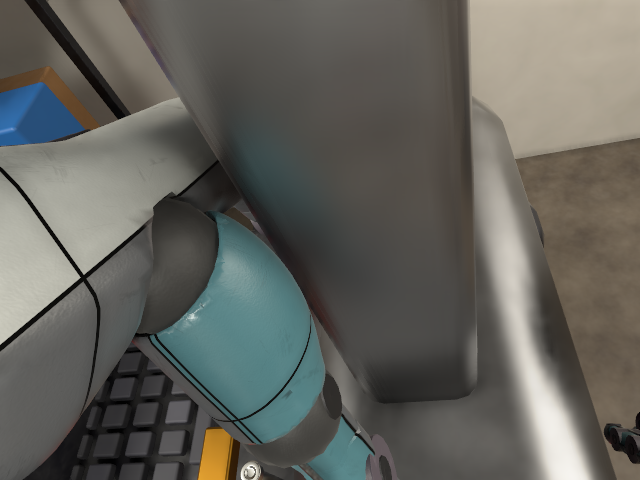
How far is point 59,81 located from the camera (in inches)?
59.12

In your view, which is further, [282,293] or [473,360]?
[473,360]

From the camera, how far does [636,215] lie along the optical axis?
6.358 feet

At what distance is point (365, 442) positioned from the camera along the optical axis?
0.468ft

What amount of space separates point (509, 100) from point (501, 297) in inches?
79.04

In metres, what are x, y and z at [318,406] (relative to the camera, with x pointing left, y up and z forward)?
(0.000, -0.044, 0.120)

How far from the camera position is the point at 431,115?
0.295 ft

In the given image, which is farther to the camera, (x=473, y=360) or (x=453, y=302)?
(x=473, y=360)

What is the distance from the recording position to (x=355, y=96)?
0.282 ft

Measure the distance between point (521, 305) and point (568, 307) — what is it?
1.780 m

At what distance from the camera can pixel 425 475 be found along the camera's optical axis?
0.212 meters

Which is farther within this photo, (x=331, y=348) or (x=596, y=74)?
(x=596, y=74)

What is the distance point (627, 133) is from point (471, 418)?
7.947ft

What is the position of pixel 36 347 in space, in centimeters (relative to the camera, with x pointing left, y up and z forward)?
(4.1, -1.5, 6.6)

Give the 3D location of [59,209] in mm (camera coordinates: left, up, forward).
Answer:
(43, 5, 77)

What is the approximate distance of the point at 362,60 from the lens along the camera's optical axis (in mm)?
80

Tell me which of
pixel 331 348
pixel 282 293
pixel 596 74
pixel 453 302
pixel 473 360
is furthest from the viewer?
pixel 596 74

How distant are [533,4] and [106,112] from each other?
1838 millimetres

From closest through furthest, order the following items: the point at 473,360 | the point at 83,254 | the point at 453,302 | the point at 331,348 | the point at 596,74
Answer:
1. the point at 83,254
2. the point at 453,302
3. the point at 473,360
4. the point at 331,348
5. the point at 596,74

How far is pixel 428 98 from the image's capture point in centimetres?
8.7

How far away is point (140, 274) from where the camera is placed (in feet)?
0.276

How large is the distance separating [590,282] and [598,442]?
1864mm

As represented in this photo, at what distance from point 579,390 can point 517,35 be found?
73.78 inches
